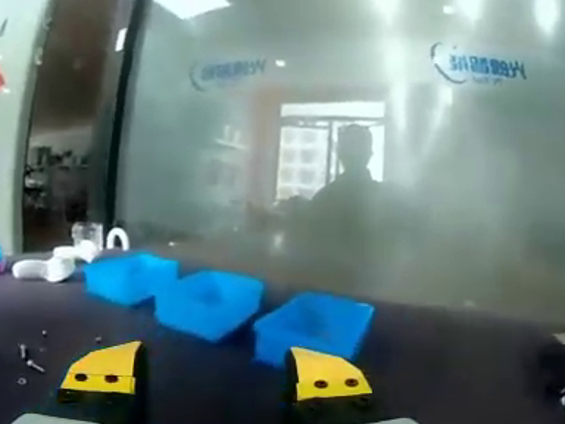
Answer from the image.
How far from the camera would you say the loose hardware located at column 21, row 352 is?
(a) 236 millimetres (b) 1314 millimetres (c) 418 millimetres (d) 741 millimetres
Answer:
a
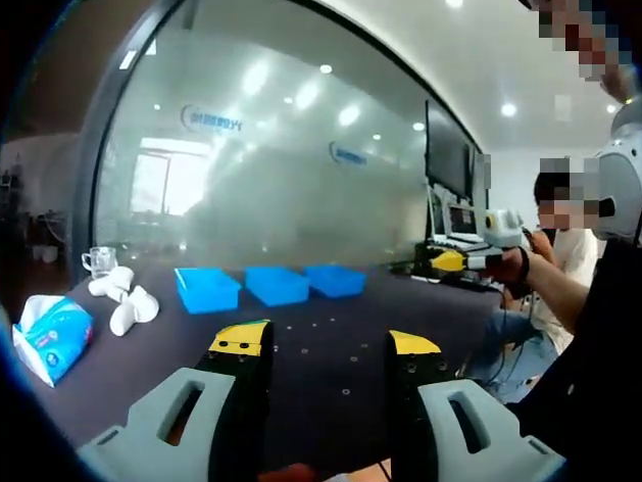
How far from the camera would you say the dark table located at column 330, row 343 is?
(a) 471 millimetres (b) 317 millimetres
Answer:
b
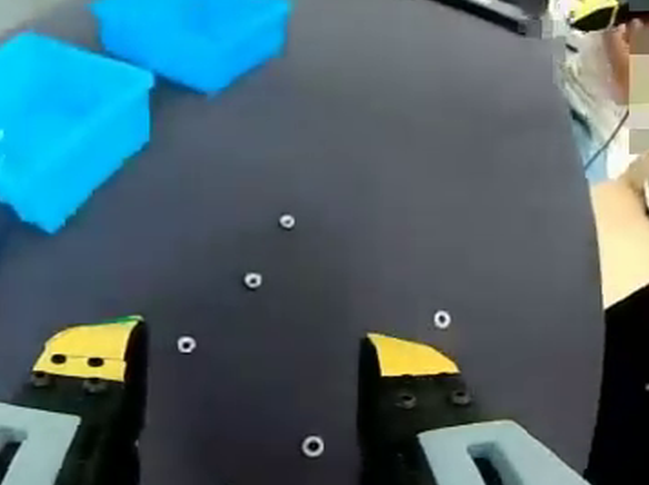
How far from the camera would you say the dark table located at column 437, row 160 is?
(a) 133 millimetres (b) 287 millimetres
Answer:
b
